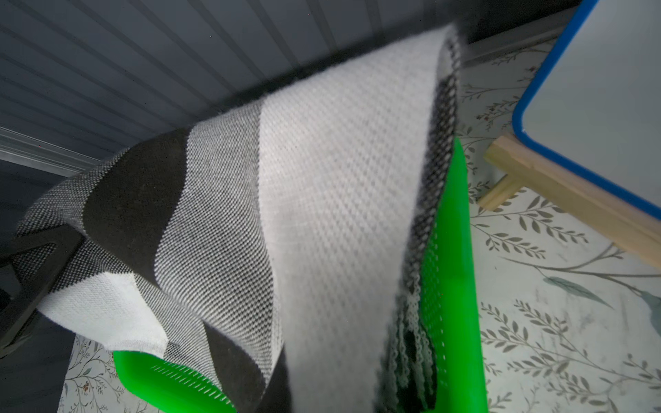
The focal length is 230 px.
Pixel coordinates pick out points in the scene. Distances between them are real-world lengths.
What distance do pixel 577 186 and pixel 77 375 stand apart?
769mm

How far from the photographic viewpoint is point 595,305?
0.183 meters

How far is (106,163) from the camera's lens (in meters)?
0.160

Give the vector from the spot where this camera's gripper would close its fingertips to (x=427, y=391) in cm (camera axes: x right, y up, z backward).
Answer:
(4.6, -2.7, -0.7)

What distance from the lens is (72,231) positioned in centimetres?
17.6

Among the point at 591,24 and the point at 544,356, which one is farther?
the point at 544,356

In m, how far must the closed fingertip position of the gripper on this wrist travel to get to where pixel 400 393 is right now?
0.042

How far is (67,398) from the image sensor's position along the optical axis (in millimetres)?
445

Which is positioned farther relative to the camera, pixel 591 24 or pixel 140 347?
pixel 140 347

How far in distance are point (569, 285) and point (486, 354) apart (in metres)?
0.087

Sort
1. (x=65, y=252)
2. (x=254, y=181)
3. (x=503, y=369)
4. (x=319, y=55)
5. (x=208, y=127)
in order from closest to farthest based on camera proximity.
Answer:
(x=254, y=181)
(x=208, y=127)
(x=65, y=252)
(x=503, y=369)
(x=319, y=55)

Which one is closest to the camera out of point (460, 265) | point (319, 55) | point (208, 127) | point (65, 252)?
point (208, 127)

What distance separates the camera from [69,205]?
0.164 meters

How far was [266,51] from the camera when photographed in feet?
0.917

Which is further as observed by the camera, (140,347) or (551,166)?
(140,347)

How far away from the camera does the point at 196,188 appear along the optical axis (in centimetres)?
11.3

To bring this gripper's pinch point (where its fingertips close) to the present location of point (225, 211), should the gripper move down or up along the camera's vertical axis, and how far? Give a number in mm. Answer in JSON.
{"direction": "up", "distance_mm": 47}

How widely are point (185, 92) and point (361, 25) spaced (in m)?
0.269

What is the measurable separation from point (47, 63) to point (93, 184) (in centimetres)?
29.6

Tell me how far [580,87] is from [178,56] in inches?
14.77

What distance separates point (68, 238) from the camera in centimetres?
17.5

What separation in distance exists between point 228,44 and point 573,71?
305 millimetres

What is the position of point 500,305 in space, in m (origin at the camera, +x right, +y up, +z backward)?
(0.161, -0.086, -0.208)

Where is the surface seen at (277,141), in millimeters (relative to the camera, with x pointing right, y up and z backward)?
(-15, 19, -77)

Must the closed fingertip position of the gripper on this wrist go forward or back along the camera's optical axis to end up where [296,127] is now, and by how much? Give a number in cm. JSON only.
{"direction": "back", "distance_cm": 2.4}

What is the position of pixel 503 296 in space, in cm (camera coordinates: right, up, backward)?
(16.4, -7.8, -20.8)

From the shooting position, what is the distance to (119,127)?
0.435m
